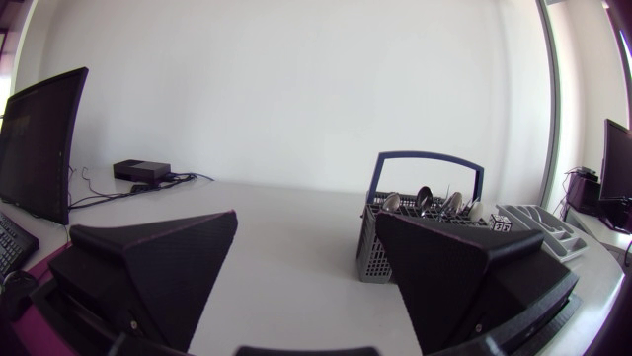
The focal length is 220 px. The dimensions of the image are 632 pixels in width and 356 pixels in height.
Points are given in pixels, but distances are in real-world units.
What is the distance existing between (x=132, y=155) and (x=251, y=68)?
0.676 m

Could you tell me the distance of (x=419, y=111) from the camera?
76.6 cm

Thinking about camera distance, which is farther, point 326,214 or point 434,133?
point 434,133

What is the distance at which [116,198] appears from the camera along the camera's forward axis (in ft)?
1.623

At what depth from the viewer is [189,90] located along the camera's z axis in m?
0.754

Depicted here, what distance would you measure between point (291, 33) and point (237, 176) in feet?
1.865

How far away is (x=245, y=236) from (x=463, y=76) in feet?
3.255

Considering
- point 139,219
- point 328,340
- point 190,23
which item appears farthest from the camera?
point 190,23

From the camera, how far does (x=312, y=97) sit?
761mm

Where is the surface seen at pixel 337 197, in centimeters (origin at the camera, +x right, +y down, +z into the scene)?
(10.4, 12.2, 75.5)

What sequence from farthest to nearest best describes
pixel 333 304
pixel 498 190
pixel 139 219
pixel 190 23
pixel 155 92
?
pixel 498 190 > pixel 155 92 > pixel 190 23 > pixel 139 219 > pixel 333 304

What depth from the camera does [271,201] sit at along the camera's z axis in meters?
0.664

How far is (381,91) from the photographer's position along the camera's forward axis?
75.5cm

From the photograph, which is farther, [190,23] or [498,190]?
[498,190]

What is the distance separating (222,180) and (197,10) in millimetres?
717

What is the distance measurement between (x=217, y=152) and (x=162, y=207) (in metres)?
0.332

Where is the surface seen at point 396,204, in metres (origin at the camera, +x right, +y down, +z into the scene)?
(0.143, 0.068, 0.333)

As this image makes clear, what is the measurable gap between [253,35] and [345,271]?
0.794m

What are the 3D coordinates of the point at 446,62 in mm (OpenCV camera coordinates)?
(573, -404, 723)

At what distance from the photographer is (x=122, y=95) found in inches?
29.60

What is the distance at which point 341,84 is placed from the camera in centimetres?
75.2

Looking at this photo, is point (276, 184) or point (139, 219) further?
point (276, 184)

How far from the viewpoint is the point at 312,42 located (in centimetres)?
72.2
